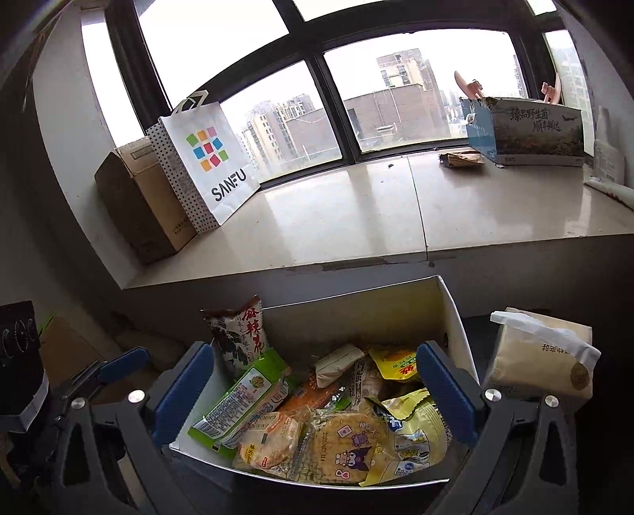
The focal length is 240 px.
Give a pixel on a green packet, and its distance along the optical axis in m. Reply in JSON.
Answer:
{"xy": [242, 400], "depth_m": 0.247}

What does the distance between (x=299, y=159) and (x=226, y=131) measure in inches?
11.74

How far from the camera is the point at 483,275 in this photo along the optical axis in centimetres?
25.6

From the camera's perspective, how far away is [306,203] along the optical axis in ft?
1.845

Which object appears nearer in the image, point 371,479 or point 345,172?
point 371,479

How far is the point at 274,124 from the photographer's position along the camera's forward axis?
2.486 feet

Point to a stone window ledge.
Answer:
[357,222]

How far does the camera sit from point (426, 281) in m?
0.246

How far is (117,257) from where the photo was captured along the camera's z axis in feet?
2.163

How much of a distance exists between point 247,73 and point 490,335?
0.972 meters

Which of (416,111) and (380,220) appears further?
(416,111)

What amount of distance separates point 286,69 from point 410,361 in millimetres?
879

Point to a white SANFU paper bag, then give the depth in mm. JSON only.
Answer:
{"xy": [206, 163], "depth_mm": 663}

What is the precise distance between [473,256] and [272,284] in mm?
296

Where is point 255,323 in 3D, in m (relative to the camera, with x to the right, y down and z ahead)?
(-0.071, 0.061, 0.295)

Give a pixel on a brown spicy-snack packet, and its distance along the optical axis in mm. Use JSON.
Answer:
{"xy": [240, 333], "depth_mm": 286}

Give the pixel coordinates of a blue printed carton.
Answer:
(527, 131)

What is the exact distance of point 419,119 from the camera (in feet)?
1.994

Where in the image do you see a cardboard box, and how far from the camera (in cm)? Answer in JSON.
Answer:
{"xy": [139, 202], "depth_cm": 56.7}

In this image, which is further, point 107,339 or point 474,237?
point 107,339

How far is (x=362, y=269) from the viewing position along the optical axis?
12.36 inches

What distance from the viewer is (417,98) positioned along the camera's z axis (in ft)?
1.840

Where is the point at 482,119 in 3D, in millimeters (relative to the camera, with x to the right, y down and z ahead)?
(395, -359, 376)
